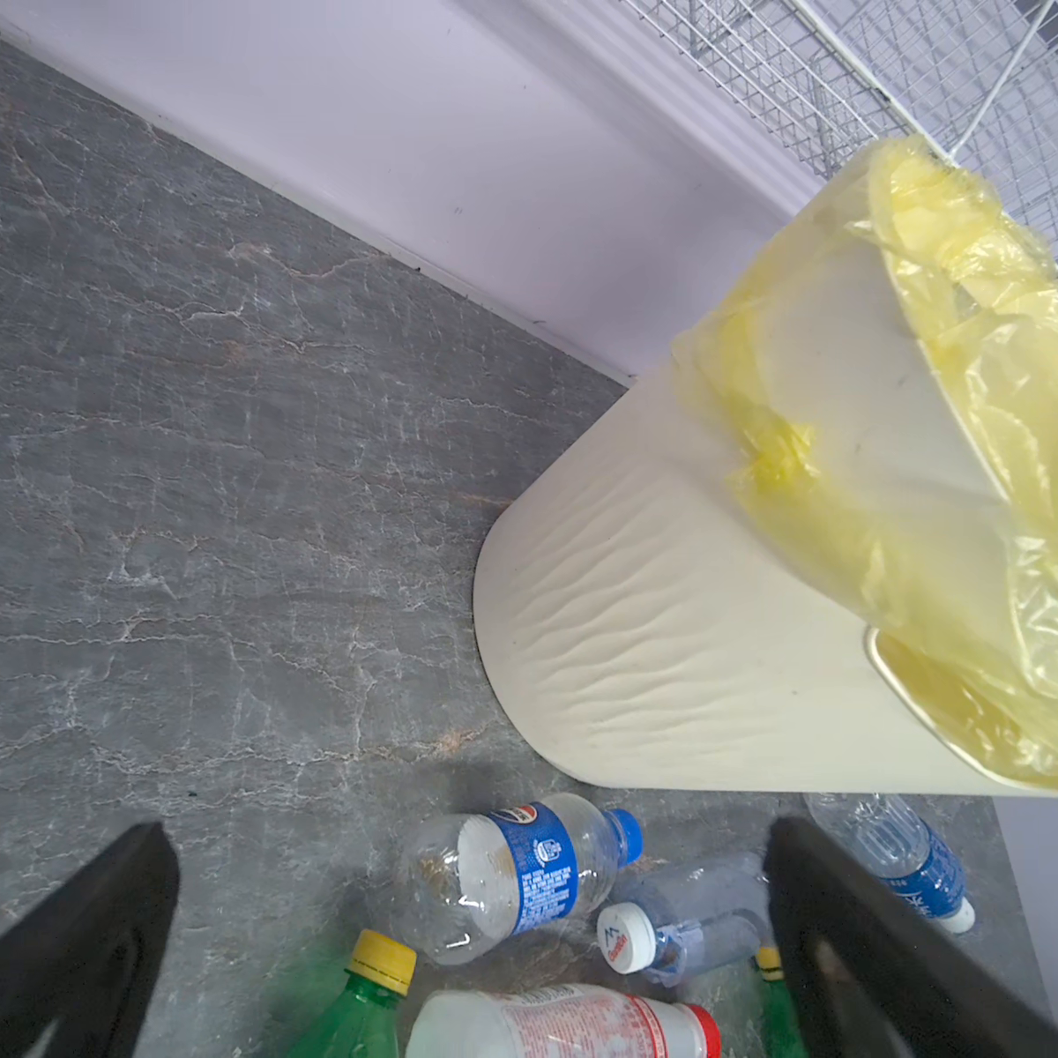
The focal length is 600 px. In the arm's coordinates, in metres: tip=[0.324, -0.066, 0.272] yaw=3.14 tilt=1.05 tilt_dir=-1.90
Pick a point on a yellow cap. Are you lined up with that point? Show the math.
Yellow cap: pixel (385, 960)
Spot straight below the gripper: (196, 869)
Offset right in the image: about 0.085 m
Offset up in the image: about -0.036 m
Image right, in the arm's axes = (cos(yaw), sin(yaw)) = (cos(3.14), sin(3.14)) = (-1.000, 0.002)
Image up, in the arm's axes = (-sin(yaw), cos(yaw)) = (-0.002, -1.000)
Move = offset right * image right + offset up * image up = 0.085 * (-1.000, 0.002) + (-0.036) * (-0.002, -1.000) = (-0.085, 0.036) m
Target = tip + move = (0.324, -0.066) + (-0.085, 0.036) = (0.239, -0.030) m
Distance to move = sqrt((-0.085)^2 + 0.036^2) = 0.092 m
Lined up (within 0.02 m)? 0.092 >= 0.02, so no
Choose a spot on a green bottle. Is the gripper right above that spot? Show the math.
Green bottle: pixel (338, 1026)
Spot straight below the gripper: (196, 869)
Offset right in the image: about 0.065 m
Offset up in the image: about -0.058 m
Image right, in the arm's axes = (cos(yaw), sin(yaw)) = (cos(3.14), sin(3.14)) = (-1.000, 0.002)
Image up, in the arm's axes = (-sin(yaw), cos(yaw)) = (-0.002, -1.000)
Move = offset right * image right + offset up * image up = 0.065 * (-1.000, 0.002) + (-0.058) * (-0.002, -1.000) = (-0.065, 0.058) m
Target = tip + move = (0.324, -0.066) + (-0.065, 0.058) = (0.259, -0.008) m
Distance to move = sqrt((-0.065)^2 + 0.058^2) = 0.087 m
Lined up (within 0.02 m)? 0.087 >= 0.02, so no
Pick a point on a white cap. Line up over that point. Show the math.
White cap: pixel (626, 927)
Spot straight below the gripper: (196, 869)
Offset right in the image: about 0.237 m
Offset up in the image: about -0.031 m
Image right, in the arm's axes = (cos(yaw), sin(yaw)) = (cos(3.14), sin(3.14)) = (-1.000, 0.002)
Image up, in the arm's axes = (-sin(yaw), cos(yaw)) = (-0.002, -1.000)
Move = offset right * image right + offset up * image up = 0.237 * (-1.000, 0.002) + (-0.031) * (-0.002, -1.000) = (-0.237, 0.031) m
Target = tip + move = (0.324, -0.066) + (-0.237, 0.031) = (0.087, -0.035) m
Distance to move = sqrt((-0.237)^2 + 0.031^2) = 0.239 m
Lined up to begin with (within 0.02 m)? 0.239 >= 0.02, so no
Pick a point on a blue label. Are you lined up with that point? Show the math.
Blue label: pixel (544, 853)
Spot straight below the gripper: (196, 869)
Offset right in the image: about 0.167 m
Offset up in the image: about 0.005 m
Image right, in the arm's axes = (cos(yaw), sin(yaw)) = (cos(3.14), sin(3.14)) = (-1.000, 0.002)
Image up, in the arm's axes = (-sin(yaw), cos(yaw)) = (-0.002, -1.000)
Move = offset right * image right + offset up * image up = 0.167 * (-1.000, 0.002) + 0.005 * (-0.002, -1.000) = (-0.167, -0.005) m
Target = tip + move = (0.324, -0.066) + (-0.167, -0.005) = (0.157, -0.071) m
Distance to move = sqrt((-0.167)^2 + (-0.005)^2) = 0.167 m
Lined up (within 0.02 m)? 0.167 >= 0.02, so no
